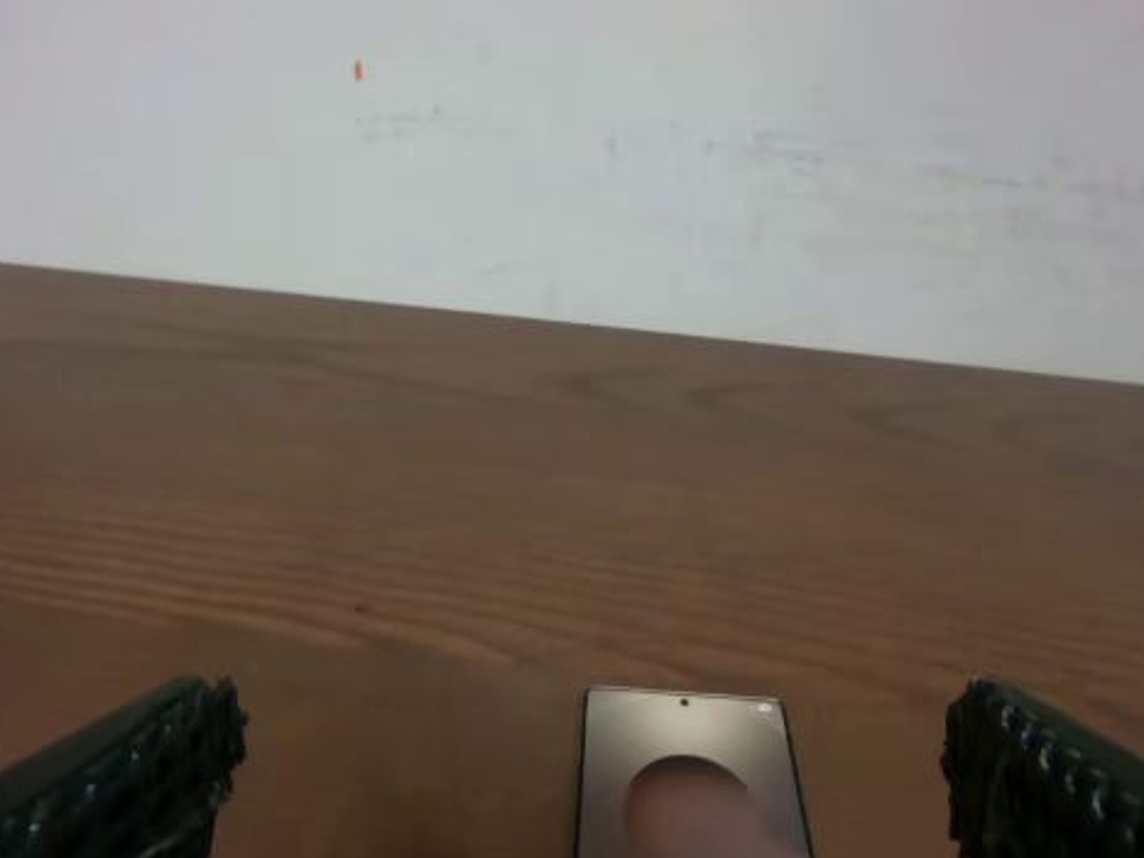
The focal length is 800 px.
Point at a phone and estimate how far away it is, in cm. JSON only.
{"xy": [692, 795], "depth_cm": 26.8}
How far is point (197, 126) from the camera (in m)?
0.553
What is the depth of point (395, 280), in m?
0.605
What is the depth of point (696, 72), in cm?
52.4
